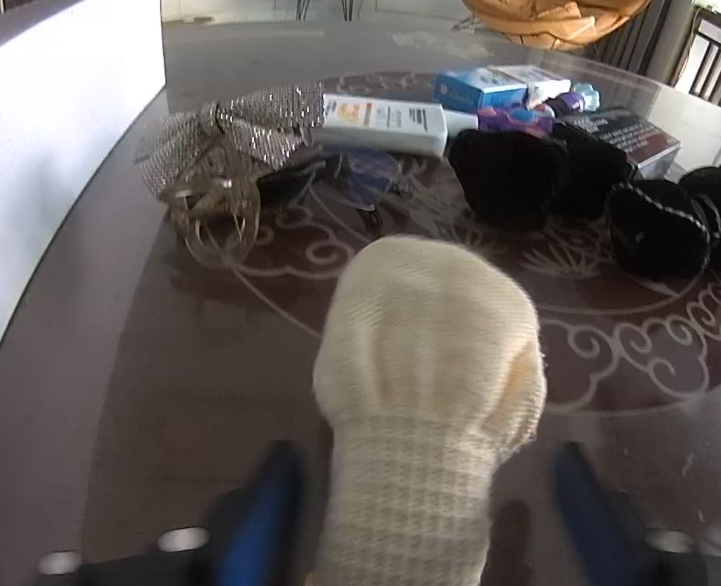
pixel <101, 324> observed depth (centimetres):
16.1
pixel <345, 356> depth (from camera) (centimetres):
10.5
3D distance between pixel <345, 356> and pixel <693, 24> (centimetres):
269.1
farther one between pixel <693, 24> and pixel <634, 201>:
pixel <693, 24>
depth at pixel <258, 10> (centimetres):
236.2
